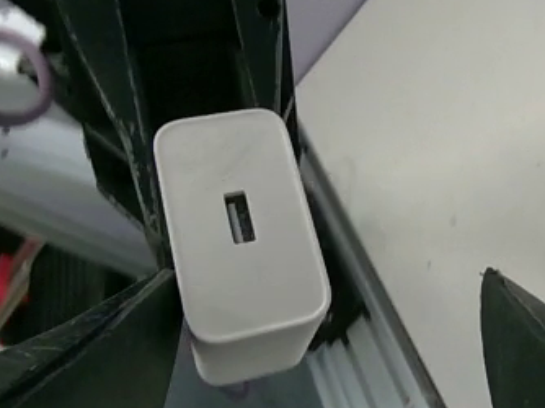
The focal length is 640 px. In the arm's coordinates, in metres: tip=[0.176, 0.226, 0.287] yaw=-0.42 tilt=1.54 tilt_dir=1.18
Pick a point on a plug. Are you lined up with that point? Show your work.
Plug: pixel (239, 243)
Spot straight below the gripper: (329, 283)
Gap right in the picture ~ -0.003 m
Gap up in the picture ~ 0.001 m
Picture right, in the arm's axes = (cos(yaw), sin(yaw)) = (cos(-0.42), sin(-0.42)) = (0.913, -0.408)
Picture up, in the arm's axes = (-sin(yaw), cos(yaw)) = (0.408, 0.913)
Move = gap right * picture right + gap up * picture up = -0.003 * (0.913, -0.408) + 0.001 * (0.408, 0.913) = (-0.002, 0.002) m
New position = tip + move = (0.176, 0.226) + (-0.002, 0.002) = (0.174, 0.228) m
Distance to move = sqrt((-0.002)**2 + 0.002**2) = 0.003 m
Lined up (within 0.02 m)? 0.003 < 0.02, so yes
